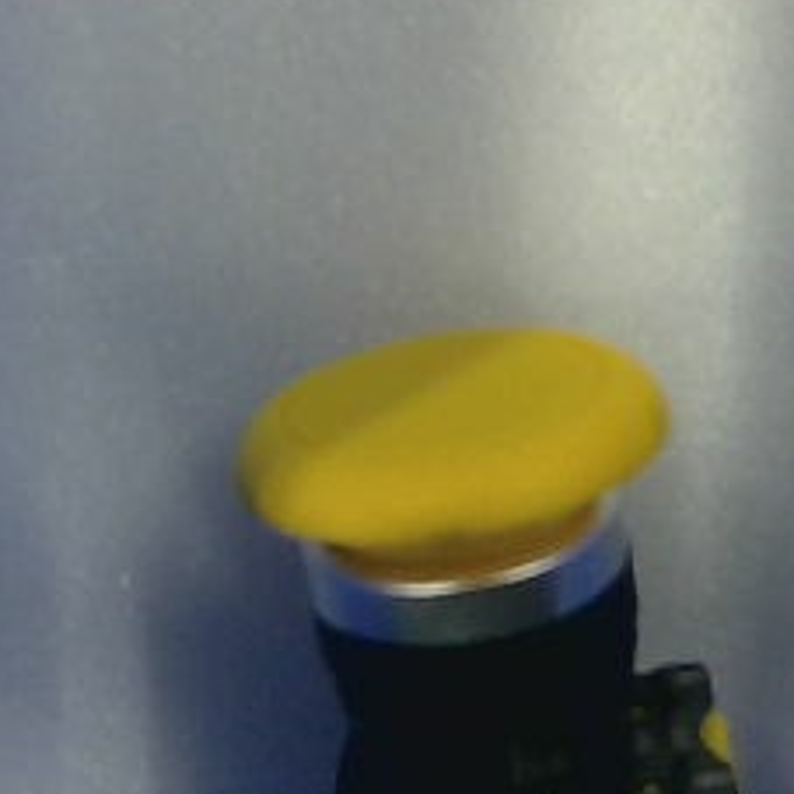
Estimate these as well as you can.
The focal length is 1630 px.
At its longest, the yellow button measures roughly 4.0 cm.
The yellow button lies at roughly 14.4 cm from the camera.
